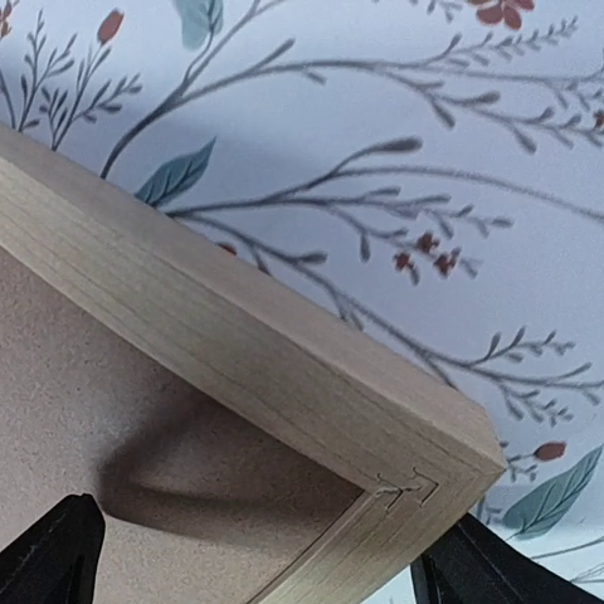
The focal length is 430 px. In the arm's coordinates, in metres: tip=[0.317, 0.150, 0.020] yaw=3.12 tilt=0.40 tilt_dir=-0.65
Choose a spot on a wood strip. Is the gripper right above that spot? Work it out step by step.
Wood strip: pixel (327, 390)
Spot straight below the gripper: (252, 516)
Error right in the picture ≈ 0.018 m
Error up in the picture ≈ 0.041 m
Picture right, in the arm's axes = (cos(yaw), sin(yaw)) = (cos(3.12), sin(3.12)) = (-1.000, 0.022)
Picture up, in the arm's axes = (-sin(yaw), cos(yaw)) = (-0.022, -1.000)
Move = error right × picture right + error up × picture up = 0.018 × (-1.000, 0.022) + 0.041 × (-0.022, -1.000) = (-0.019, -0.041) m
Target = tip + move = (0.317, 0.150) + (-0.019, -0.041) = (0.298, 0.109) m
Length of the move = √((-0.019)² + (-0.041)²) = 0.045 m
Lined up (within 0.02 m)? 0.045 ≥ 0.02, so no
